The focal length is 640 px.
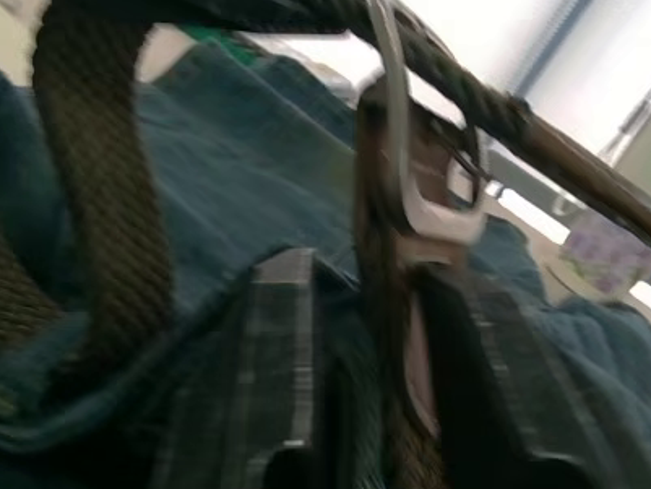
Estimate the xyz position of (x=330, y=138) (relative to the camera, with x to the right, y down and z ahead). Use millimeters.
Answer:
(3, -68, 412)

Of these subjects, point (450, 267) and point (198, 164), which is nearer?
point (450, 267)

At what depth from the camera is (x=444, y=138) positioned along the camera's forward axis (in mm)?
110

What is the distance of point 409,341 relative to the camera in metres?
0.097

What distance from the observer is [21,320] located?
13.9cm

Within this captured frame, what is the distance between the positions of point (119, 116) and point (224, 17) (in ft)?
0.102

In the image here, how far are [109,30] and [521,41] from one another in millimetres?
797

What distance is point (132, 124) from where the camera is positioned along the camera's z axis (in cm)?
11.7

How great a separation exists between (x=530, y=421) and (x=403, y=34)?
0.064m

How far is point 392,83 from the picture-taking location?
0.332ft

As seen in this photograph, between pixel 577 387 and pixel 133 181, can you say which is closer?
pixel 577 387

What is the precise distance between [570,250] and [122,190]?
44.7 cm

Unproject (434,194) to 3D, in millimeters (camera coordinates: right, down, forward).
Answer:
(18, -8, 107)

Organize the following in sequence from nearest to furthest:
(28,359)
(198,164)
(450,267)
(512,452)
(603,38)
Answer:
(512,452) → (450,267) → (28,359) → (198,164) → (603,38)

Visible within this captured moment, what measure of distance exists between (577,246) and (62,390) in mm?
450

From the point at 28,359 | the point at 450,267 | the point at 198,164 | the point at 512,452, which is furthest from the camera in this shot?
the point at 198,164

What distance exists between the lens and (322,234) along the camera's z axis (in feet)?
1.008

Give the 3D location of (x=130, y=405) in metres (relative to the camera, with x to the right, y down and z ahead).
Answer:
(-0.036, 0.029, 0.119)

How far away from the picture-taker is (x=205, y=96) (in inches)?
14.88

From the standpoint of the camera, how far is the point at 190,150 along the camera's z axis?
31.3cm

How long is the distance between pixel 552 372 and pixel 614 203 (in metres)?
0.048

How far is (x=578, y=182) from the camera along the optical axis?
109 mm
